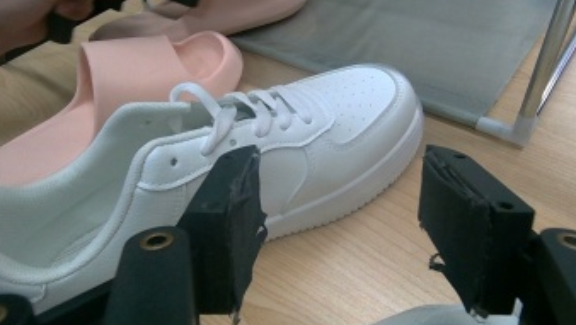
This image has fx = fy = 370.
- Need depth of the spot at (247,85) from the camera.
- approx. 37.0 centimeters
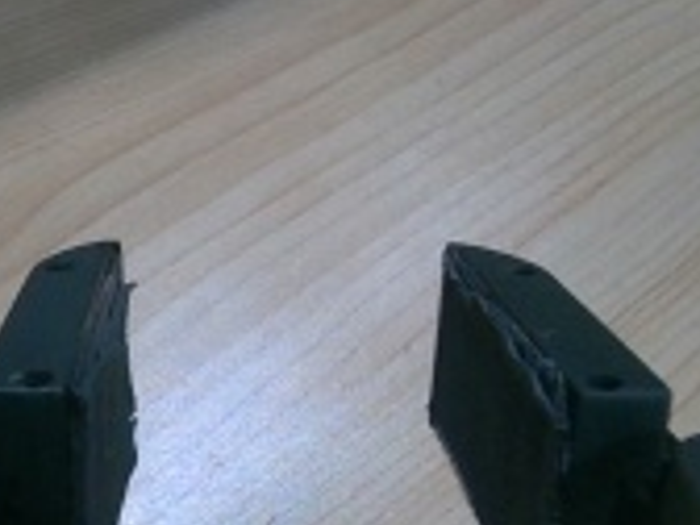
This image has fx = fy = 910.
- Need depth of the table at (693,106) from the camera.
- approx. 26.3 centimeters
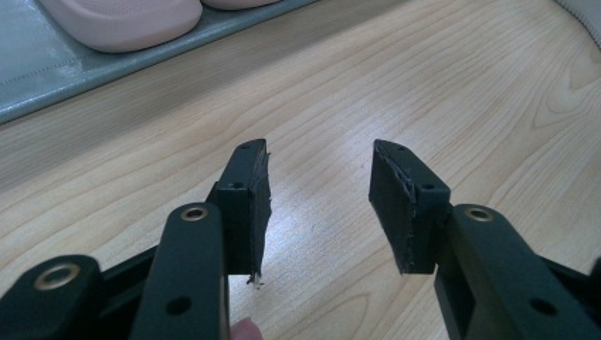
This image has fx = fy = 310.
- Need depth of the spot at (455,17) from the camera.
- approx. 28.9 centimeters
